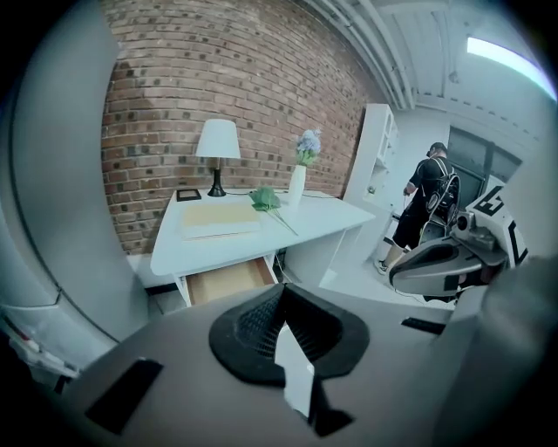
### The drawer @ (229, 280): more than 30 cm from the lens or not? Answer in JSON.
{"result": true}

### What's the depth of the surface at (181, 118) in this frame in cm? Answer in JSON.
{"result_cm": 47.5}

### What distance is the surface at (252, 167) from the camera at in cm? Answer in JSON.
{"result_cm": 84.4}

